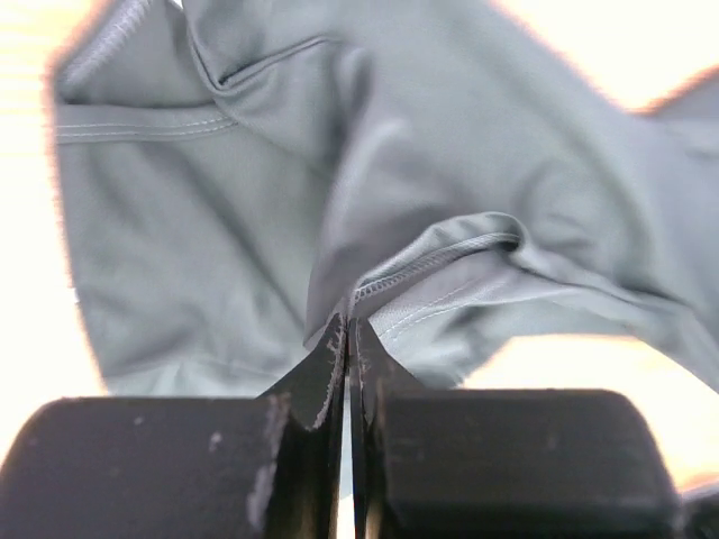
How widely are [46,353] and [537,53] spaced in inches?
10.84

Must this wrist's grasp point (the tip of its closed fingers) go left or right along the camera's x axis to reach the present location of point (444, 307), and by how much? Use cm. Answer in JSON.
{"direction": "right", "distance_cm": 4.9}

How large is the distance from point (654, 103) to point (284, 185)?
222mm

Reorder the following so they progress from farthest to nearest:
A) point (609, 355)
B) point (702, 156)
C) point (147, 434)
point (609, 355) > point (702, 156) > point (147, 434)

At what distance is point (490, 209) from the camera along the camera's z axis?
243 millimetres

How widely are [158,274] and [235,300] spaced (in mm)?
37

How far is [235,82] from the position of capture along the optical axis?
0.185 meters

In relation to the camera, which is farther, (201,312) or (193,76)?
(201,312)

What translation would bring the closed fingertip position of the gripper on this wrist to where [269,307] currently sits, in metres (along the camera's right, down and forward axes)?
(-0.044, 0.000, 0.079)

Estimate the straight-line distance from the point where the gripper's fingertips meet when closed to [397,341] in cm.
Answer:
10.2

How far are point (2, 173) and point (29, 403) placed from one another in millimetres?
107

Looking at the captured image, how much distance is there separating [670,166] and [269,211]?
0.787 ft

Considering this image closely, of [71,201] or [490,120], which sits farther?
[490,120]

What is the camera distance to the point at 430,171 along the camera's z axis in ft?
0.740

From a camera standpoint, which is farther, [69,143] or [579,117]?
[579,117]

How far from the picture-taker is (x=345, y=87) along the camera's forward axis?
20.1 centimetres

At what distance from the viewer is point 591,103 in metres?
0.233

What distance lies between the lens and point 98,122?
7.02 inches

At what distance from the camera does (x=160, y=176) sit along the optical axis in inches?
7.73

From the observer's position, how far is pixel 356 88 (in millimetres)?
203

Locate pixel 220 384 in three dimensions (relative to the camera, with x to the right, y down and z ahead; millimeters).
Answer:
(-74, 59, 232)

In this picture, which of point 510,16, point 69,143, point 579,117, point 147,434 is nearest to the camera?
point 147,434

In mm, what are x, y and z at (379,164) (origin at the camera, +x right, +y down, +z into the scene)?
(9, -51, 211)

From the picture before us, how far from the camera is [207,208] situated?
0.207 metres

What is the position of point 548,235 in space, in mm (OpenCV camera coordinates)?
(110, -21, 257)

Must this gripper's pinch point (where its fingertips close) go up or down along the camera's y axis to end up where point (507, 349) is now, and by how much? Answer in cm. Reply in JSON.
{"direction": "down", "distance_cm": 3.2}
